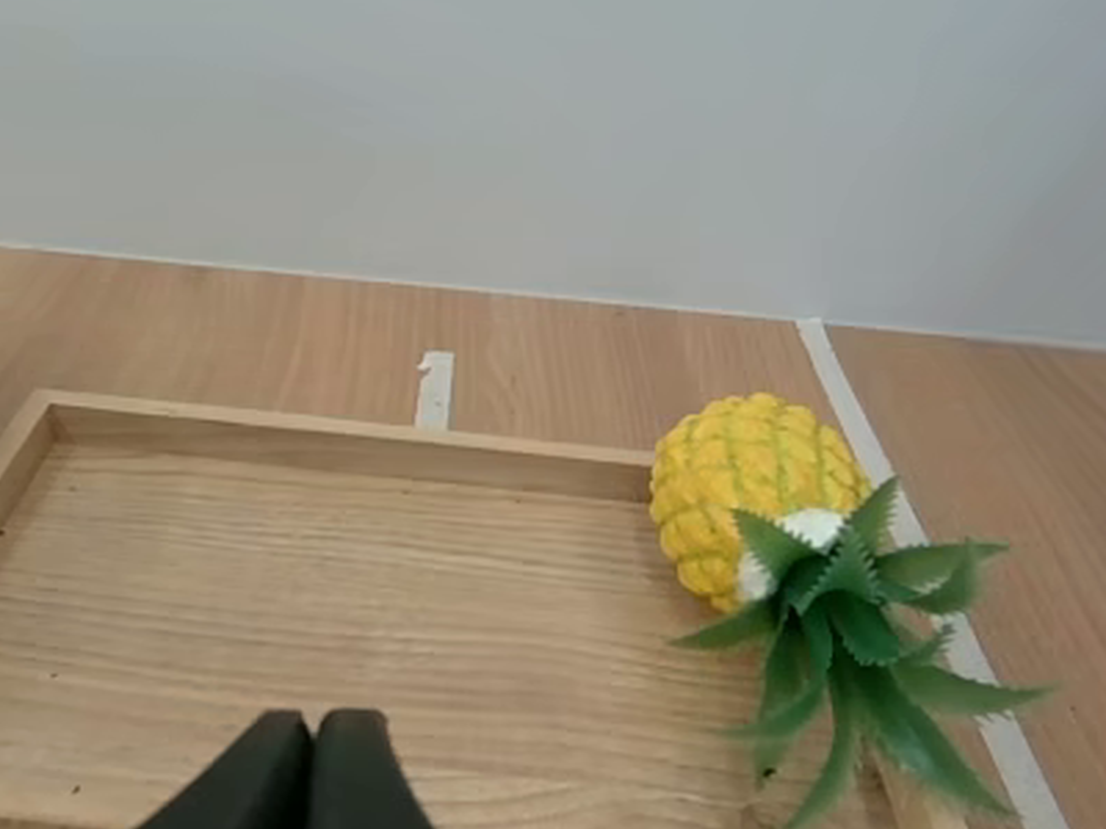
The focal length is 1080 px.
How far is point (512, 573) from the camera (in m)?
0.317
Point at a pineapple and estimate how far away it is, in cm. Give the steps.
Pixel: (742, 487)
Opposite edges: (718, 649), (975, 574)
Apparent span = √((975 − 718)² + (649 − 574)²) = 268 px
Actual span ≈ 6.2 cm
Depth = focal length × actual span ÷ apparent span = 1080 × 6.2 ÷ 268 = 25.0 cm
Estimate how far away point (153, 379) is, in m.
0.403
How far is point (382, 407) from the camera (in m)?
0.401
